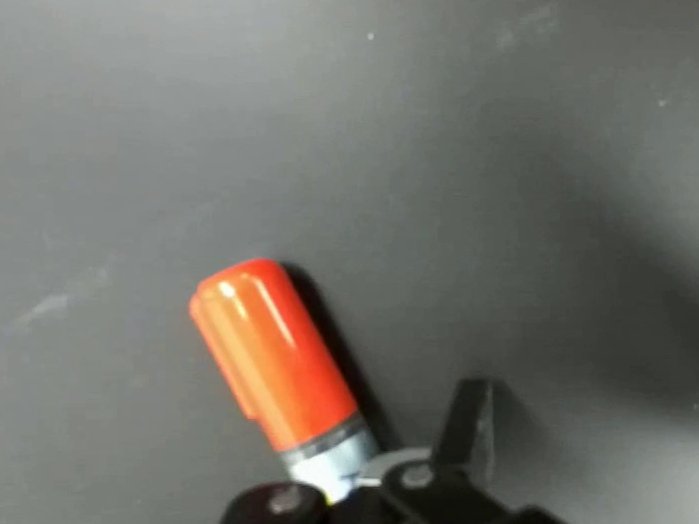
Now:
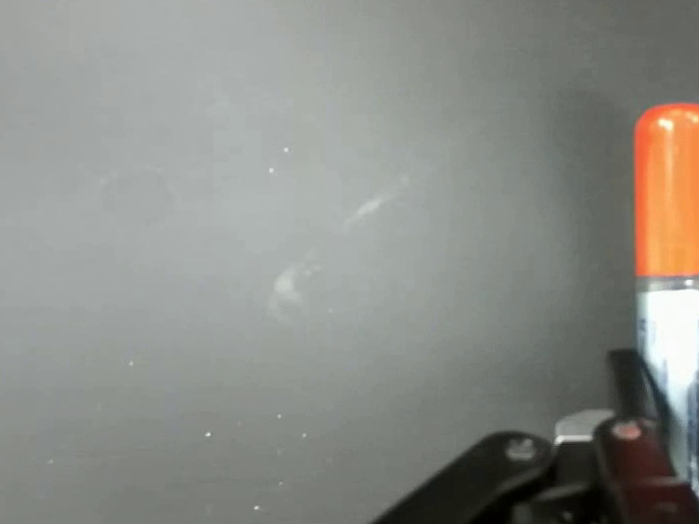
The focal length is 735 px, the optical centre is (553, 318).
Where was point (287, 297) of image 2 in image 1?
out of view
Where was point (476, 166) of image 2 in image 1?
[199, 265]
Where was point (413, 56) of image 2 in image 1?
[114, 103]
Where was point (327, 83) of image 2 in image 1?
out of view
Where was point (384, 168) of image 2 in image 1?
[72, 253]
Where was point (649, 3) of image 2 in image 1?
[449, 74]
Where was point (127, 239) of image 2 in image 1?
out of view
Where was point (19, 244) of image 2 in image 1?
out of view
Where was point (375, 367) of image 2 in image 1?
[60, 500]
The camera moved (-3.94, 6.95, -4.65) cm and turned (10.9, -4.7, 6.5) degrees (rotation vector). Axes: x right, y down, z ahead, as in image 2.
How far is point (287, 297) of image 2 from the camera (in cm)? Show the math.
In image 1: out of view, so can't triangulate
Depth ≈ 20.8 cm
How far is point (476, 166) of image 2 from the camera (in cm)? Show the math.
In image 1: (199, 265)
Lens distortion: small
Without the rotation = (199, 265) rotated by (-10.9, 4.7, -6.5) degrees = (272, 441)
Parallax in y = 441 - 166 = 275 px
Pixels from centre = 441 - 318 = 123 px
Depth = (focal length * move down - pixels from centre * move ahead) / parallax = (735 * 6.95 - 123 * (-4.65)) / 275 = (5108.25 - (-571.95)) / 275 = 5680.2 / 275 = 20.7 cm
